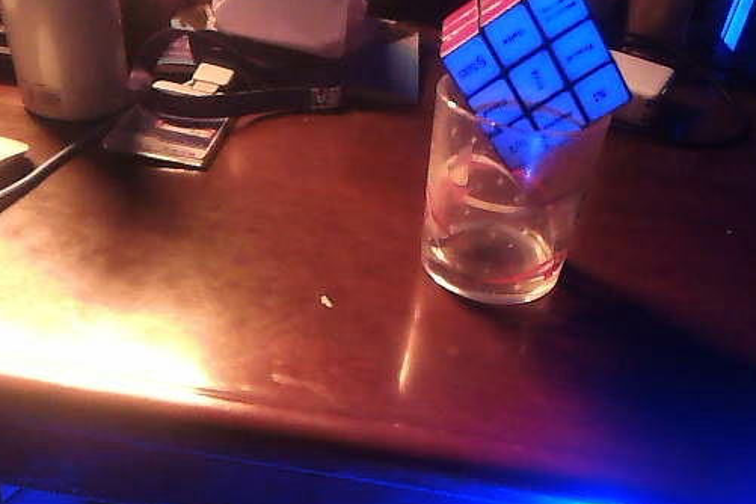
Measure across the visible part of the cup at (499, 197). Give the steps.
True span ~ 7.2 cm
Opposite edges: (427, 179), (575, 217)
Span in the image = sqrt((575 - 427)**2 + (217 - 179)**2) = 153 px
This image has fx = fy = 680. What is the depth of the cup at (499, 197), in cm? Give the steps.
Distance = focal length * true span / span in the image = 680 * 7.2 / 153 = 32.0 cm
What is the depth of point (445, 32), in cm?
29.7
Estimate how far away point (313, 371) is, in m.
0.287
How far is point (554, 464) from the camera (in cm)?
26.6
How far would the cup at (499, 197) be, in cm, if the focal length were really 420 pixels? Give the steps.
Distance = focal length * true span / span in the image = 420 * 7.2 / 153 = 19.8 cm
